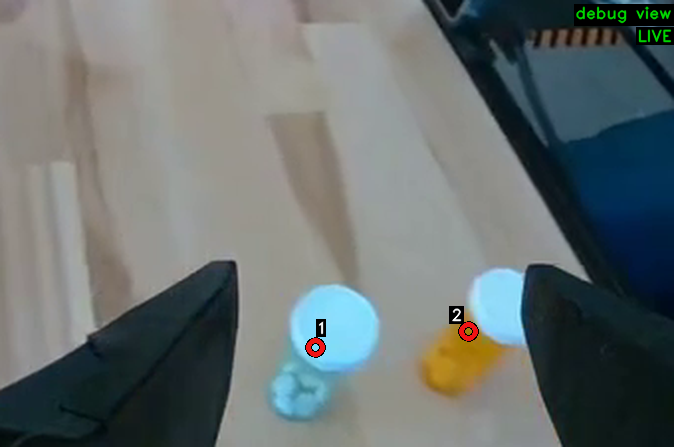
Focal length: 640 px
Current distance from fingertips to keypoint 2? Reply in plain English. Keypoint 2 lies roughly 5.2 inches from the fingertips.
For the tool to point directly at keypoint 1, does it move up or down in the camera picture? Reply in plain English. To point straight at keypoint 1, the robot's hand shifts in its camera picture down.
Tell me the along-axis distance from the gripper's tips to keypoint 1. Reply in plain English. Moving straight along its axis, the tool tip reaches the level of keypoint 1 after 2.8 inches.
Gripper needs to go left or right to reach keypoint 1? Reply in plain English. The lateral correction needed for keypoint 1 is to the left.
